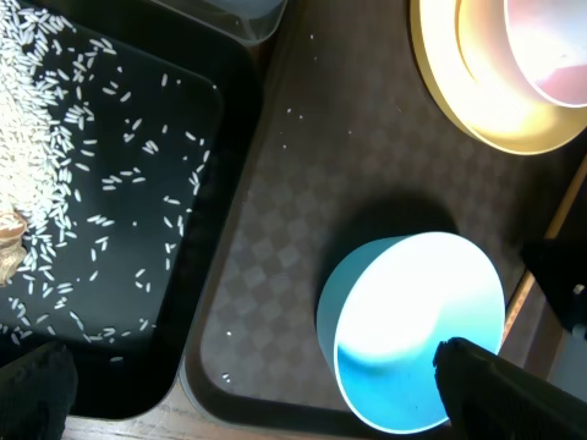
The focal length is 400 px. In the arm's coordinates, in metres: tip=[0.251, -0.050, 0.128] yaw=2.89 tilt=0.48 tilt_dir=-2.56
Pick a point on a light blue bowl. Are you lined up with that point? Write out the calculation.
Light blue bowl: at (411, 297)
Where the gripper would land: (170, 256)
Gap right in the image: about 0.162 m
Gap up in the image: about -0.036 m
Image right, in the arm's axes = (cos(yaw), sin(yaw)) = (cos(2.89), sin(2.89)) = (-0.969, 0.249)
Image up, in the arm's axes = (-sin(yaw), cos(yaw)) = (-0.249, -0.969)
Move = gap right * image right + gap up * image up = 0.162 * (-0.969, 0.249) + (-0.036) * (-0.249, -0.969) = (-0.148, 0.075) m
Target = tip + move = (0.251, -0.050) + (-0.148, 0.075) = (0.103, 0.025) m
Length of the move = sqrt((-0.148)^2 + 0.075^2) = 0.166 m
Lined up (within 0.02 m)? 0.166 >= 0.02, so no
